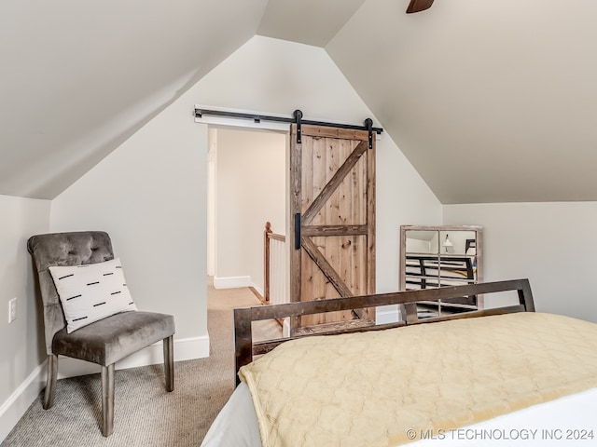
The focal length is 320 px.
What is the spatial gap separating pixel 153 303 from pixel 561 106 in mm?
3206

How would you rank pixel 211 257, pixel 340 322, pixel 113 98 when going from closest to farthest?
pixel 113 98 < pixel 340 322 < pixel 211 257

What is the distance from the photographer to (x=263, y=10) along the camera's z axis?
2.57m

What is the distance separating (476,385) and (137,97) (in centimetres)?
218

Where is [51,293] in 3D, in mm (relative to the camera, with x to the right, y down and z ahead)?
(-1492, 426, 1952)

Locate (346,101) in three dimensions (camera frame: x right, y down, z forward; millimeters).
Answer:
(487, -1243, 3271)

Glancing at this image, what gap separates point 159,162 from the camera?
104 inches

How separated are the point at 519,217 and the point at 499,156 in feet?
2.21

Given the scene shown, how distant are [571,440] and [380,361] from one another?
1.78ft

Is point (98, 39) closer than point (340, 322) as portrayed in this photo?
Yes

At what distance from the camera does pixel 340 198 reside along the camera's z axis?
10.4 feet

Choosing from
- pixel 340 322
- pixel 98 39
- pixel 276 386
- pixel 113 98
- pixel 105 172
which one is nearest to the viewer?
pixel 276 386

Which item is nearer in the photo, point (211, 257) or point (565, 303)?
point (565, 303)

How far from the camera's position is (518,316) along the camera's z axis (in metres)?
1.59

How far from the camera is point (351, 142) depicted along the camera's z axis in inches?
127

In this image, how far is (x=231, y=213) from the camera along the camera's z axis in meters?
5.39

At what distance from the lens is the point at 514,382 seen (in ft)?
3.38

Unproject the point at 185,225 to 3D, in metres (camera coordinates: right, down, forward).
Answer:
(-0.95, 0.02, 2.72)

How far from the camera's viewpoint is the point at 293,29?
113 inches

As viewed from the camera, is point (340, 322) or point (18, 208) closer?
point (18, 208)

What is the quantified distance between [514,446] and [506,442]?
22 millimetres

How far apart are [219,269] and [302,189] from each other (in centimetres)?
285

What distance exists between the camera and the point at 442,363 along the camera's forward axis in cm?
112
